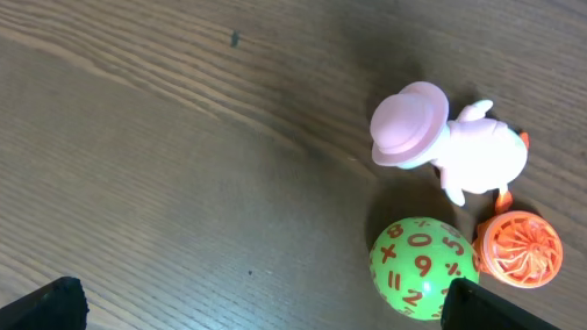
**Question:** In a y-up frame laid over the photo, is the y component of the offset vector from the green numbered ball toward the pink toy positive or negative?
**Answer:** Positive

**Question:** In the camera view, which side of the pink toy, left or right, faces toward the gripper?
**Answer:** Left

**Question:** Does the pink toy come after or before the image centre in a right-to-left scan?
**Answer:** Before

